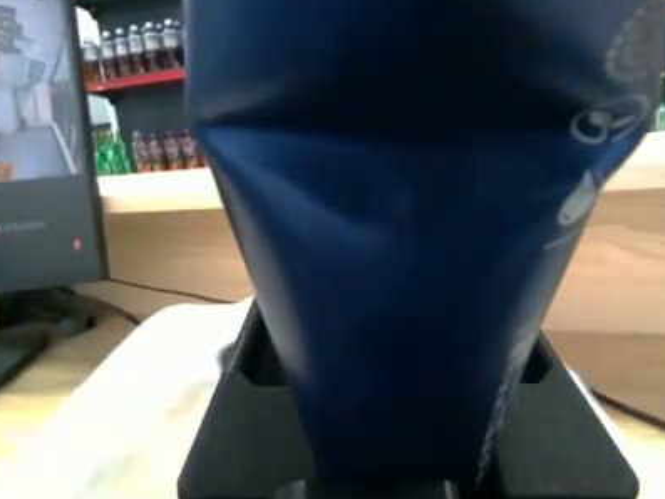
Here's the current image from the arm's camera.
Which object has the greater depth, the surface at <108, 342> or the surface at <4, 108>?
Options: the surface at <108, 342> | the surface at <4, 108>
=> the surface at <108, 342>
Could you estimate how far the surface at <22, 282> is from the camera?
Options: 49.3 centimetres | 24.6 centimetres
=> 49.3 centimetres
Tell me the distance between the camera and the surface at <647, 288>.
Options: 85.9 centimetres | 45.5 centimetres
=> 45.5 centimetres
